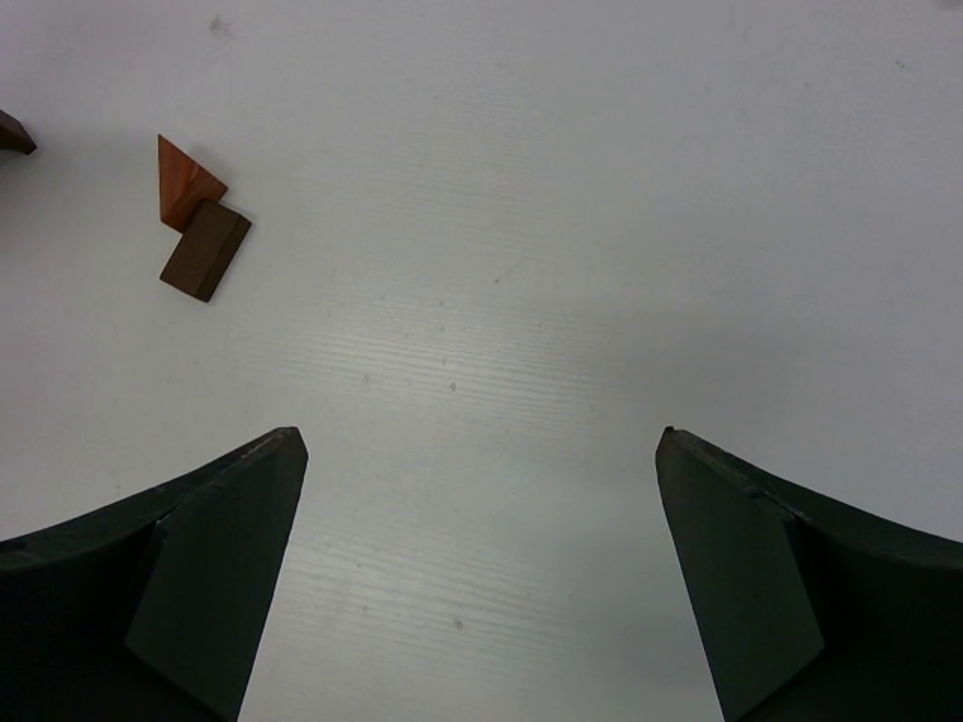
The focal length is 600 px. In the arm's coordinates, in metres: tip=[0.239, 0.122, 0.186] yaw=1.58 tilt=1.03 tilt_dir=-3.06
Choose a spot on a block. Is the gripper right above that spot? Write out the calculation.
Block: pixel (212, 239)
Where the gripper would land: (525, 451)
Gap right in the picture ~ -0.190 m
Gap up in the picture ~ 0.131 m
Picture right, in the arm's axes = (cos(yaw), sin(yaw)) = (cos(1.58), sin(1.58)) = (-0.009, 1.000)
Picture up, in the arm's axes = (-sin(yaw), cos(yaw)) = (-1.000, -0.009)
Move = gap right * picture right + gap up * picture up = -0.190 * (-0.009, 1.000) + 0.131 * (-1.000, -0.009) = (-0.129, -0.191) m
Goal = tip + move = (0.239, 0.122) + (-0.129, -0.191) = (0.110, -0.069) m
Length of the move = sqrt((-0.129)**2 + (-0.191)**2) = 0.230 m
Lined up (within 0.02 m)? 0.230 >= 0.02, so no
